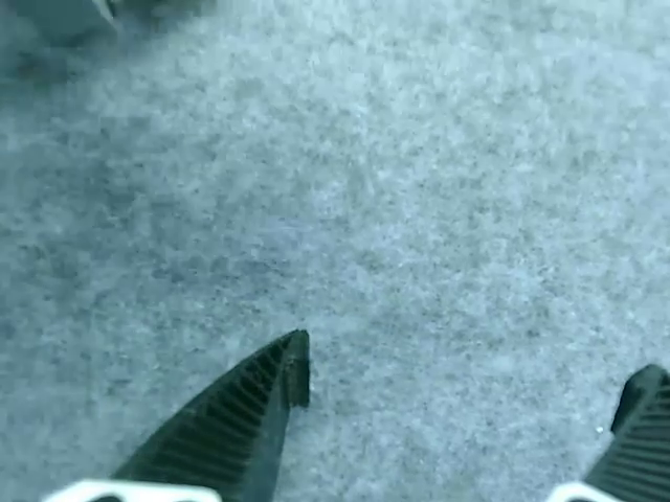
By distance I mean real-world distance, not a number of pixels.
[INFO] the spot at 265,54 to the spot at 403,98 straight line: 40 mm
[INFO] the spot at 225,468/the spot at 205,131 closer to camera: the spot at 225,468
[INFO] far object the spot at 127,312 vs the spot at 507,70: the spot at 507,70
[INFO] distance camera to the spot at 265,54: 129 mm
[INFO] the spot at 403,98 depth (from camera): 135 mm
[INFO] the spot at 309,43 z distance from camera: 132 mm
